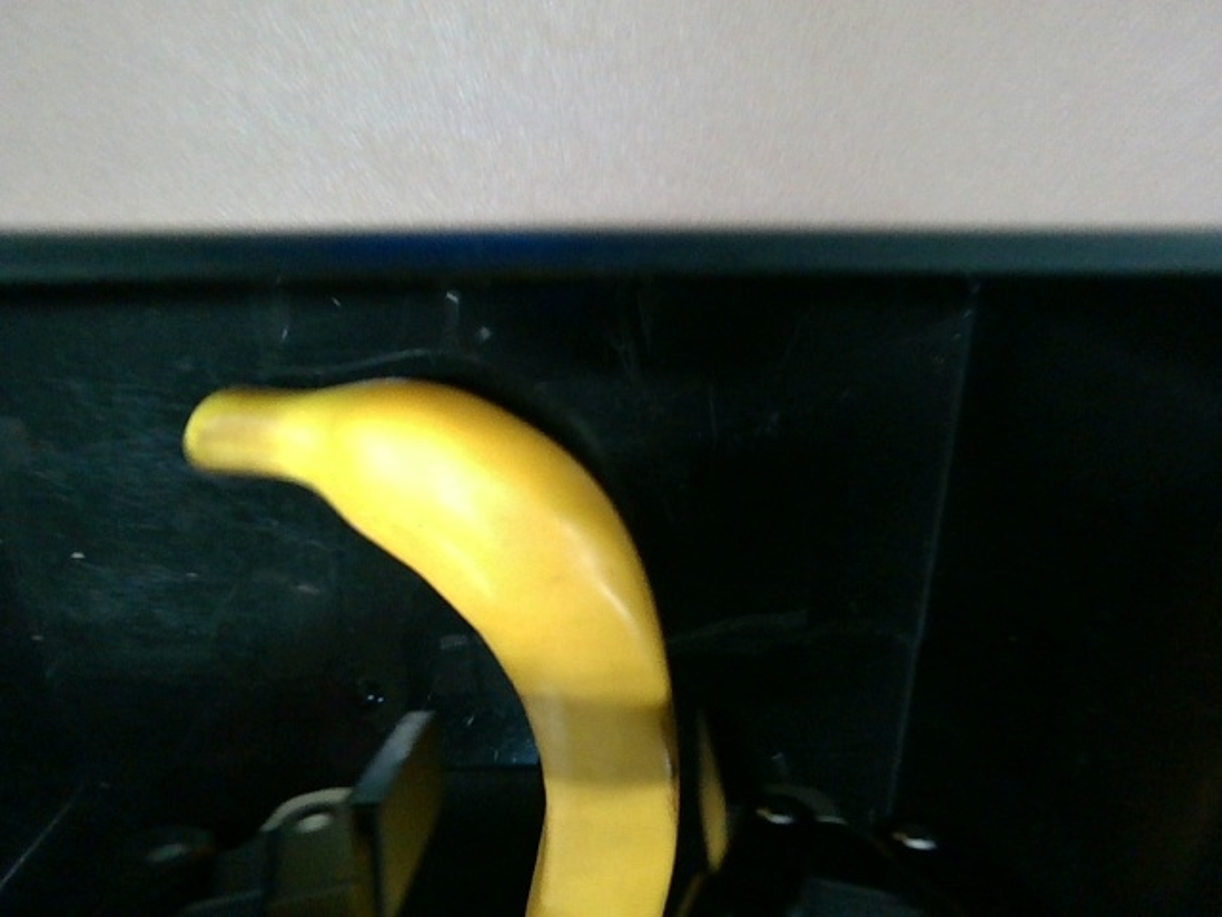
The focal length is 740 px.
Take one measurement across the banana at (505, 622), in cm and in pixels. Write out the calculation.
Physical size: about 12.7 cm
Edges: (330, 388), (674, 849)
Size in pixels = sqrt((674 - 330)^2 + (849 - 388)^2) = 575 px
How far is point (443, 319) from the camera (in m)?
0.16
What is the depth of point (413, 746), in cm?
14.0
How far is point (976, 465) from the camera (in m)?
0.17
